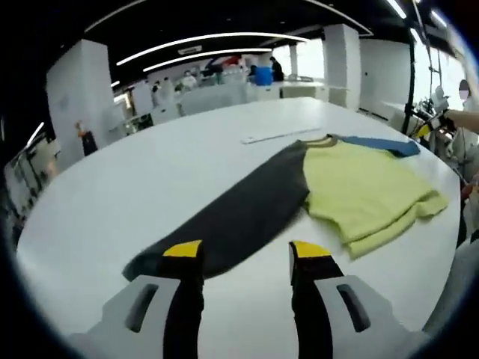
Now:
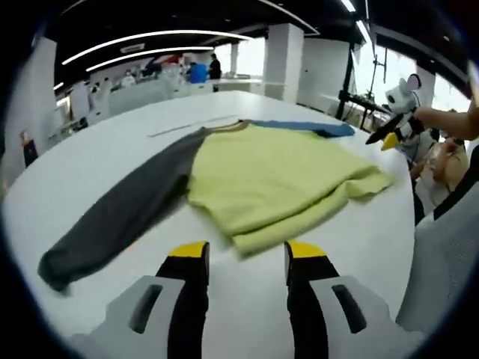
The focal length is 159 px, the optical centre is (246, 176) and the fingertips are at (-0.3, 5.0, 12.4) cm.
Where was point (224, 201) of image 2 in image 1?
[340, 214]
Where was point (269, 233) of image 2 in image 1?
[368, 243]
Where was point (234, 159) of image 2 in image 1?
[336, 176]
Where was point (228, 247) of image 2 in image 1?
[343, 253]
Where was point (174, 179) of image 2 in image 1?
[294, 193]
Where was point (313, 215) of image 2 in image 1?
[393, 231]
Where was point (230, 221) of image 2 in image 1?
[348, 232]
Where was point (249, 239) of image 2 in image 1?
[356, 247]
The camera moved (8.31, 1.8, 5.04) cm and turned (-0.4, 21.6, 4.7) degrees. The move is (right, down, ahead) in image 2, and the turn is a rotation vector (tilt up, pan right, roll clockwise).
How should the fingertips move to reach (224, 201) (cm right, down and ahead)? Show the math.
In image 1: (340, 214)
Lens distortion: too large to triangulate
Depth by eye ≈ 19.6 cm
Right of the camera = (x - centre x) * depth / focal length = (224 - 246) * 19.6 / 159 = -2.7 cm
Down from the camera = (y - centre y) * depth / focal length = (201 - 176) * 19.6 / 159 = 3.1 cm
From the fingertips = (right, down, depth) - fingertips = (-2.7, 3.1, 19.6) - (-0.3, 5.0, 12.4) = (-2.4, -1.9, 7.2) cm
Is that point where the fingertips would close? no
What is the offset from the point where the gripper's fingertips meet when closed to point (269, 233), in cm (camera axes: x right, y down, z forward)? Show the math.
In image 1: (368, 243)
Lens distortion: too large to triangulate
Depth by eye ≈ 16.0 cm
Right of the camera ≈ 2.5 cm
Down from the camera ≈ 6.1 cm
From the fingertips = (right, down, depth) - fingertips = (2.5, 6.1, 16.0) - (-0.3, 5.0, 12.4) = (2.8, 1.1, 3.6) cm
Is that point where the fingertips would close? no
